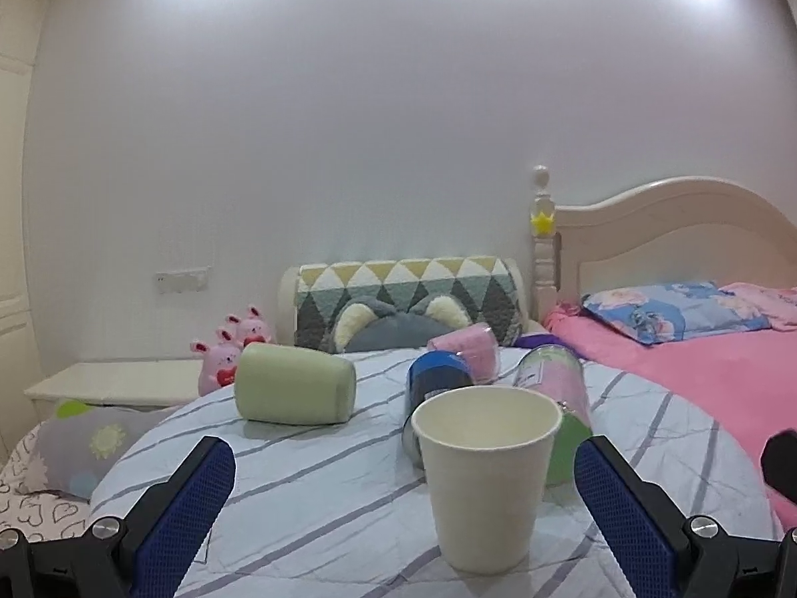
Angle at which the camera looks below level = 9 deg
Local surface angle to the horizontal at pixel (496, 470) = 82 deg
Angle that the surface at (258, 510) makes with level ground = 0 deg
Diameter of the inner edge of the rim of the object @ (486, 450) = 6.8 cm
